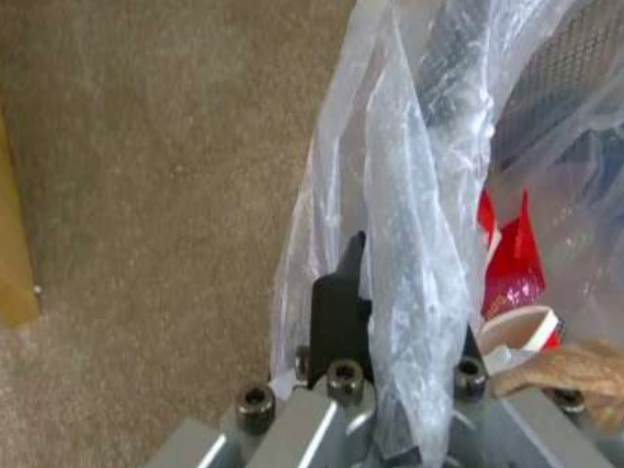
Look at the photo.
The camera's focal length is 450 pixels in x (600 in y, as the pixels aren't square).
Query: How far is the surface at [174, 375] from me, looking through this camera?
Result: around 379 millimeters
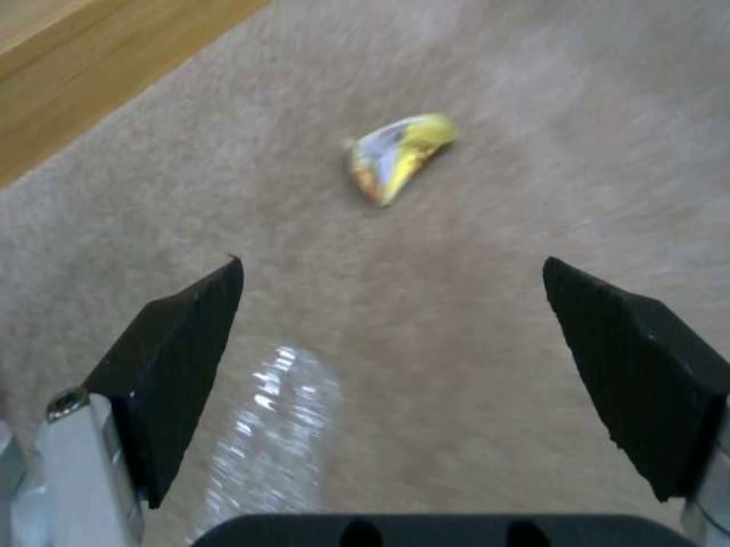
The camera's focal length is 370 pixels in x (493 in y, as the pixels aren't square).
Query: How far is the surface at [578, 74] from me, looking through this camera?
Result: around 342 millimeters
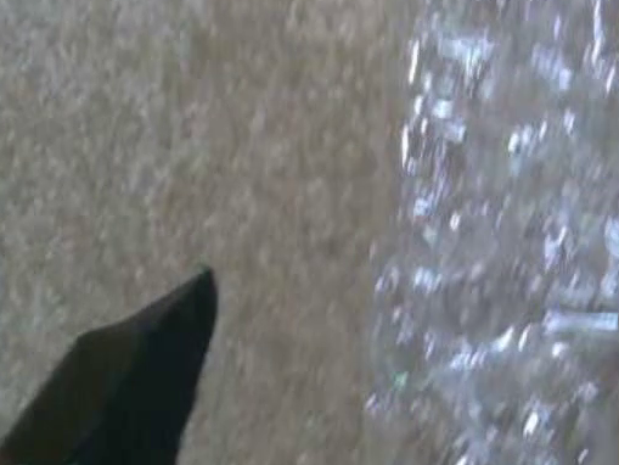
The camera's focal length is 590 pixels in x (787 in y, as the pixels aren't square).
Query: How far is the surface at [263, 295] from me, looking through this camera?
Result: around 177 millimeters
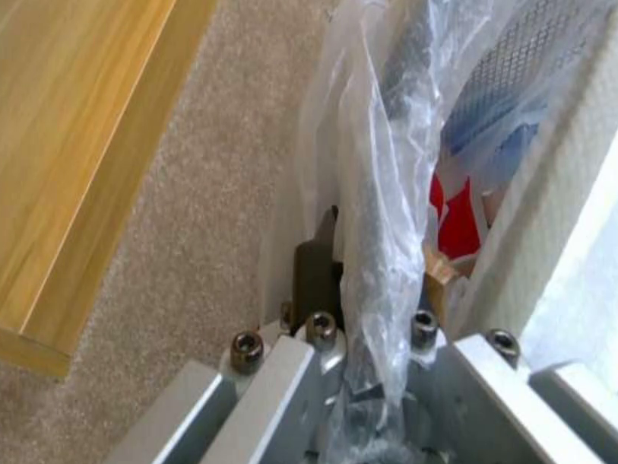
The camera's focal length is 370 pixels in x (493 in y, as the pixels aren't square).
Query: How far is the surface at [138, 271] from me, looking through this camera?
Result: around 328 millimeters
